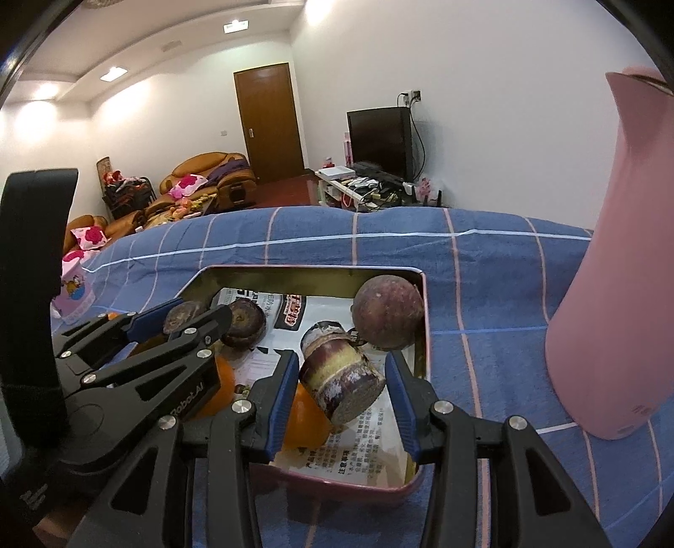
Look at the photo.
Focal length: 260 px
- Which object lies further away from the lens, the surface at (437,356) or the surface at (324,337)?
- The surface at (437,356), by depth.
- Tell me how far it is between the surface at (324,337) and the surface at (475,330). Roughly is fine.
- My estimate is 133 mm.
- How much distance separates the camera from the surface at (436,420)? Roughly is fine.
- Approximately 70 mm.
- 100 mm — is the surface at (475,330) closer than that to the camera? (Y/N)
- N
